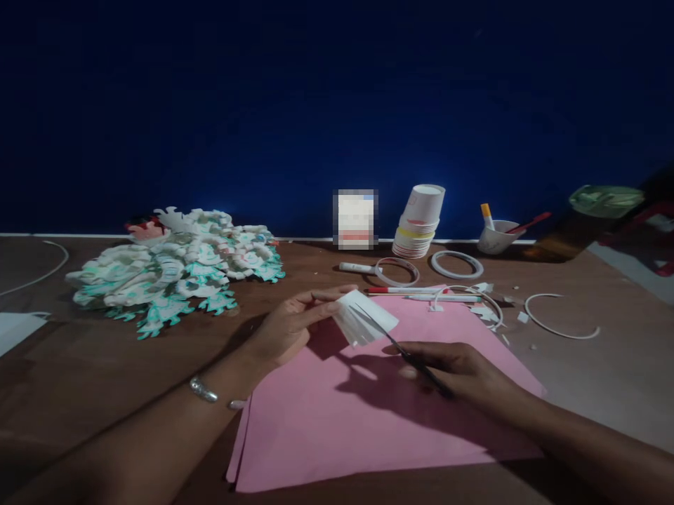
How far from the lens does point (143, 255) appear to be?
0.364m

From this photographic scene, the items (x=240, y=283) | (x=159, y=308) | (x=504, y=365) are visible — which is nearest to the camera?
(x=504, y=365)

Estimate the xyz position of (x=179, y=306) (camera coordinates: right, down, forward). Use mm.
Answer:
(-243, 112, 352)

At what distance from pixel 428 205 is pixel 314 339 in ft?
1.067

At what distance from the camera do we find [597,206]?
338 mm

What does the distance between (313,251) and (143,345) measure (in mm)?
331

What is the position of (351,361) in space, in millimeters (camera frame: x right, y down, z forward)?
(19, 188, 288)

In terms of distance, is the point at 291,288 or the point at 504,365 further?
the point at 291,288

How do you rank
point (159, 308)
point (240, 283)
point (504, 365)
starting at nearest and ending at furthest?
1. point (504, 365)
2. point (159, 308)
3. point (240, 283)

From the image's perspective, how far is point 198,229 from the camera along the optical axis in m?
0.411

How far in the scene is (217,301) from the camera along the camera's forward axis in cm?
37.8

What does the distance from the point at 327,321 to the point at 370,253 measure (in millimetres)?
220

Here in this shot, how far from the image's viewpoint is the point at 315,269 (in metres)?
0.443

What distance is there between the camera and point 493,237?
43.7 cm

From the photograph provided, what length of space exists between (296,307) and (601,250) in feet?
7.200

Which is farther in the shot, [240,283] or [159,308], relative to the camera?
[240,283]

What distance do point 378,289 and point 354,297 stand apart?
11.6cm

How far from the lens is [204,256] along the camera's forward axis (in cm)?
38.6

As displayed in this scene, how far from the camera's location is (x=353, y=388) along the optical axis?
0.262 m

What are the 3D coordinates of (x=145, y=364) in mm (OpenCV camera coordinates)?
(-247, 193, 295)

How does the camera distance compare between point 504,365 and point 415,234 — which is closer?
point 504,365

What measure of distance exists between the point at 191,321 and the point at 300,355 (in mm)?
187

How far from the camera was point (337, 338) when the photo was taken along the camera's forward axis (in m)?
0.312
